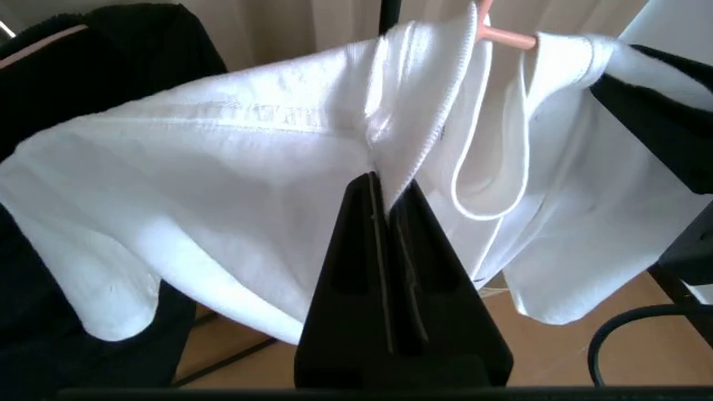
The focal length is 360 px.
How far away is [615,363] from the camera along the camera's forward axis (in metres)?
1.14

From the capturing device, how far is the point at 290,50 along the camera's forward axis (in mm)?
662

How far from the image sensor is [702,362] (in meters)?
1.13

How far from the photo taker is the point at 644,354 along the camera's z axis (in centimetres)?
115.1

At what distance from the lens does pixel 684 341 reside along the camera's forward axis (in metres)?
1.17
